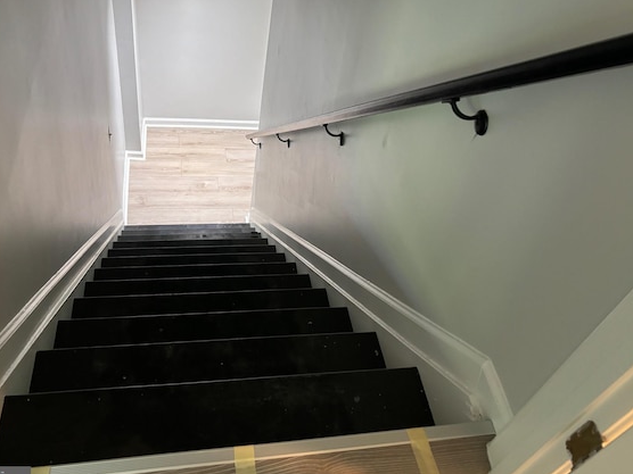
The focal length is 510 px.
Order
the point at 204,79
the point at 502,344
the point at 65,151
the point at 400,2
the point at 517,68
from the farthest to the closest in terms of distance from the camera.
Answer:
the point at 204,79 > the point at 65,151 > the point at 400,2 > the point at 502,344 > the point at 517,68

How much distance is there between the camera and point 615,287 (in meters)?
0.86

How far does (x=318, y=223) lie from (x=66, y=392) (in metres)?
1.57

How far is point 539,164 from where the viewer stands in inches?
41.1

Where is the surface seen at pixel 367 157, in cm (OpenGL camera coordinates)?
(20, 31, -198)

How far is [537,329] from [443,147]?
58 cm

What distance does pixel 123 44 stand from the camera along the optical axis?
4.59m

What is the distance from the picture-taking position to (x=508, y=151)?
114cm

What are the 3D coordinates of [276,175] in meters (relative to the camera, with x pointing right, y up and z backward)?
(-0.31, 0.48, -3.90)

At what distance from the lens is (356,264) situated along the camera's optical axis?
206cm

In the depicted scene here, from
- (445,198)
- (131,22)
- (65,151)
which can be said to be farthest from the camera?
(131,22)

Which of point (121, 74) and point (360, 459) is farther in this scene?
point (121, 74)

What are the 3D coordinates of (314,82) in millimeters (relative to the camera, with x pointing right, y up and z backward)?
(-10, 867, -2817)

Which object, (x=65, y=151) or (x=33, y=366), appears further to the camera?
(x=65, y=151)

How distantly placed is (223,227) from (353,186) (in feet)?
8.92

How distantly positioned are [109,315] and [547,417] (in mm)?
1696

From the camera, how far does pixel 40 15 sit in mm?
1875

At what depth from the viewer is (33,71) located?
1.77m

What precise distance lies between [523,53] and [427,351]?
836mm

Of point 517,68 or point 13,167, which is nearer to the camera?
point 517,68

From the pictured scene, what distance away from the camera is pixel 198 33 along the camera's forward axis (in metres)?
4.90

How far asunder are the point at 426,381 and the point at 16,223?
131 centimetres

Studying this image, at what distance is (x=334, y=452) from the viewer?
3.60 ft
